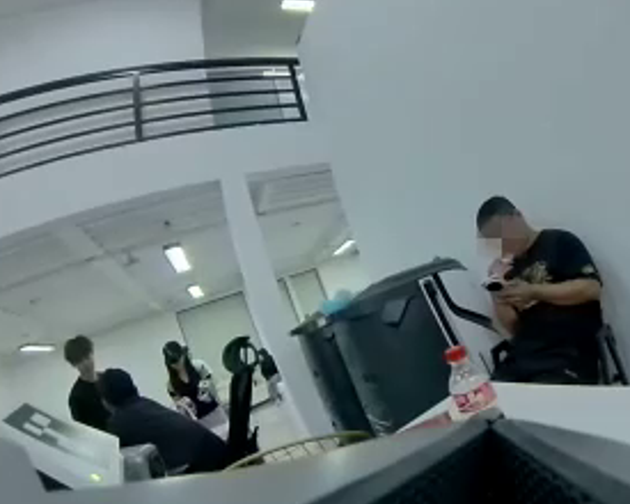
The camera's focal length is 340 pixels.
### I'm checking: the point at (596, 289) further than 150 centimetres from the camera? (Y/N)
N

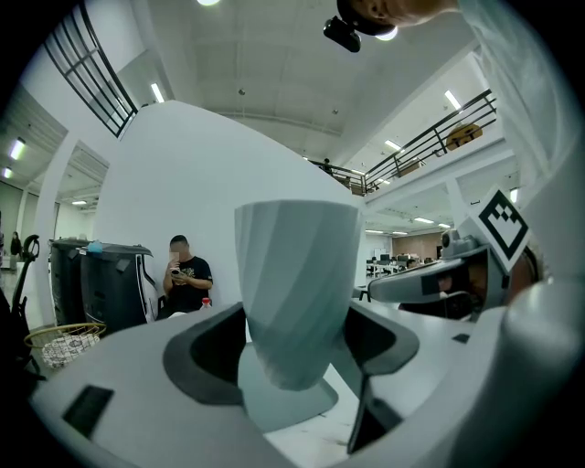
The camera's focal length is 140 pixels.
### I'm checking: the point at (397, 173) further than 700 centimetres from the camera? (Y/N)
N

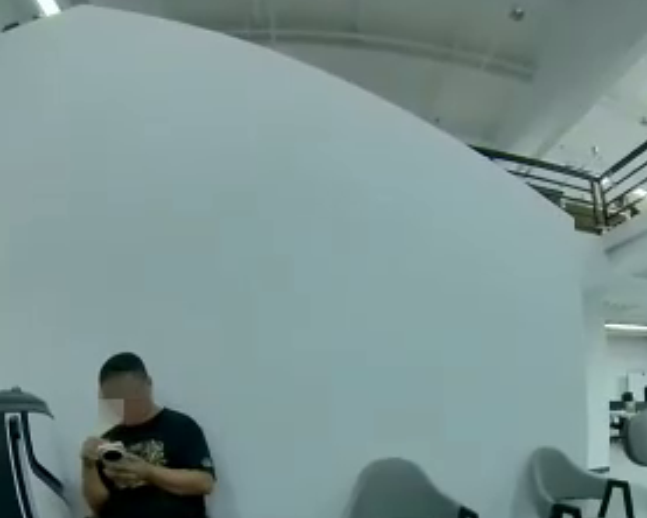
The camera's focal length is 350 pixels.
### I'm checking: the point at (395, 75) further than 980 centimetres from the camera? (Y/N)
N

